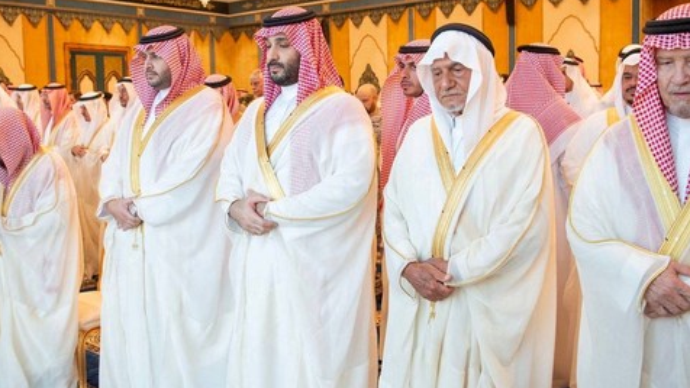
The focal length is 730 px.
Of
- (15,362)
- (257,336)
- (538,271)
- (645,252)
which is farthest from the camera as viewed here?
(15,362)

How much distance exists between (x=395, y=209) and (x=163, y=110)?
125 cm

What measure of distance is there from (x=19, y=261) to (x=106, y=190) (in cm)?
69

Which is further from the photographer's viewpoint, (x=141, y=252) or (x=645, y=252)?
(x=141, y=252)

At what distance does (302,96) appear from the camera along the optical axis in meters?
2.77

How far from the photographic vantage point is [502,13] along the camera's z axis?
35.2 feet

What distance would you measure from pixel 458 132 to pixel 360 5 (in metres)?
10.3

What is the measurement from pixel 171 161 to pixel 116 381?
103 cm

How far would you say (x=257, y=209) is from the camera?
2664 mm

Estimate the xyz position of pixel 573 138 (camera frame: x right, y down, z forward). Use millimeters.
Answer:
(1097, -268, 3532)

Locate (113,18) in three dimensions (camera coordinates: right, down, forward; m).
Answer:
(-3.89, -2.96, 12.13)

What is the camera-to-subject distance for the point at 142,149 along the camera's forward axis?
3130 millimetres

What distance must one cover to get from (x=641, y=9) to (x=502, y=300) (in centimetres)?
865

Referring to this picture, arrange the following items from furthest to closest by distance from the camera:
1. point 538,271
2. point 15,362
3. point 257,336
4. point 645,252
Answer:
1. point 15,362
2. point 257,336
3. point 538,271
4. point 645,252

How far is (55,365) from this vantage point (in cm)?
348

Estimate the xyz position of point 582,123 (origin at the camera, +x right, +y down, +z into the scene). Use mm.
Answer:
(1132, -336, 3514)

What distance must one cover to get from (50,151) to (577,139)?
2.64m

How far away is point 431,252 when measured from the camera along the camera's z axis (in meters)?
2.32

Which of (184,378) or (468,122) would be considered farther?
(184,378)

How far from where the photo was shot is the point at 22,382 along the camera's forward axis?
3442 millimetres

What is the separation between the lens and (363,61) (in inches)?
488

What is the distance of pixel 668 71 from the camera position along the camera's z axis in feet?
6.35

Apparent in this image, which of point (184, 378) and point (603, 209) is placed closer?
point (603, 209)
